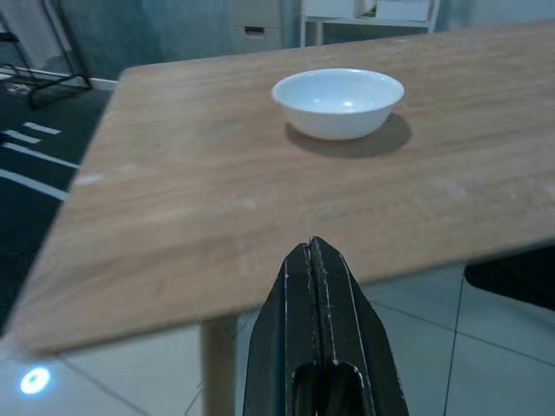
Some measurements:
distance camera to point [154, 282] (cm) ... 23.0
camera range to point [297, 284] (cm) ... 8.3
dist point [226, 286] to point [217, 260] (cm) ... 2.4
